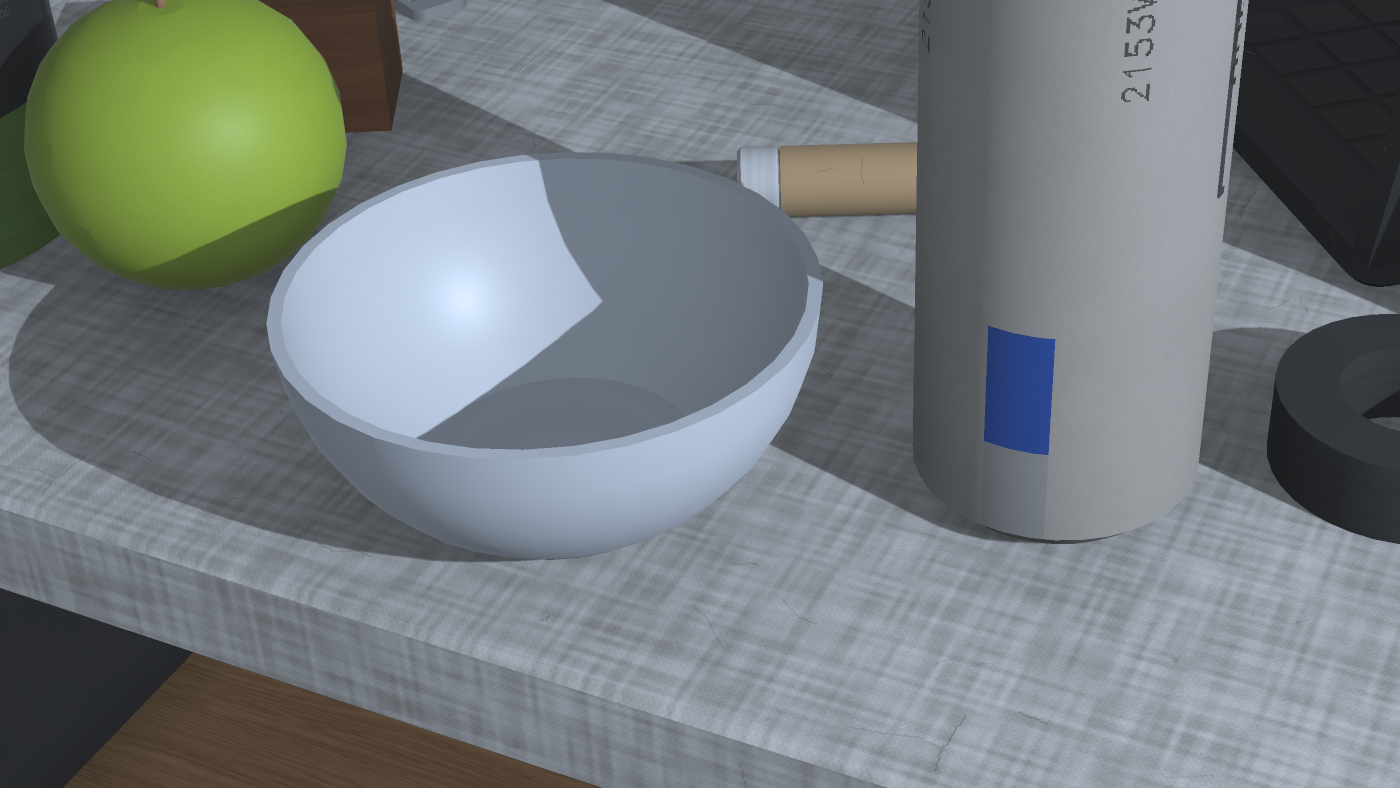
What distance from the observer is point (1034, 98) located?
413 millimetres

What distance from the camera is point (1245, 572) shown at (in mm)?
469

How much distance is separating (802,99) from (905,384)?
14.2 cm

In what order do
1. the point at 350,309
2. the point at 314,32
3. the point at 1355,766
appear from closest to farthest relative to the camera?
1. the point at 1355,766
2. the point at 350,309
3. the point at 314,32

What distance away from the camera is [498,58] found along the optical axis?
2.202 ft

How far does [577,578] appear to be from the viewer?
18.78 inches

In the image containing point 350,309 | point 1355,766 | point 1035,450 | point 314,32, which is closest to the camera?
point 1355,766

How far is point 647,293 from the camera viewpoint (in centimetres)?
52.6

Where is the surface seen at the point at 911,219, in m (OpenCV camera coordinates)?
(0.055, -0.045, 0.588)

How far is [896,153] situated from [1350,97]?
12.7 cm

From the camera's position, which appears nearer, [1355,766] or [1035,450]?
[1355,766]

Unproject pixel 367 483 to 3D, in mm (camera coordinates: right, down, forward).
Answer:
(-66, 18, 452)

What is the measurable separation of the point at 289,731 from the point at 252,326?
0.800 meters

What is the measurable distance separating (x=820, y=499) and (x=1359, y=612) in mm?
115

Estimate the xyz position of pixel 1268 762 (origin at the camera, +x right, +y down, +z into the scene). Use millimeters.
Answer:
(107, 69, 425)

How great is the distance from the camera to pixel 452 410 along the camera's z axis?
0.517 m

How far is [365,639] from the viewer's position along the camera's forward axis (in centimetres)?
47.4

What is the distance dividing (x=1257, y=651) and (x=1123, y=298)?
0.077 metres

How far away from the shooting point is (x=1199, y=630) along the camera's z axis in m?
0.456

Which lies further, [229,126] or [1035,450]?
[229,126]

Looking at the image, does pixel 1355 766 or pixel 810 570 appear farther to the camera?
pixel 810 570

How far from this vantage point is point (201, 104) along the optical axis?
1.734 feet

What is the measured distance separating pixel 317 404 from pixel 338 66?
0.671 ft
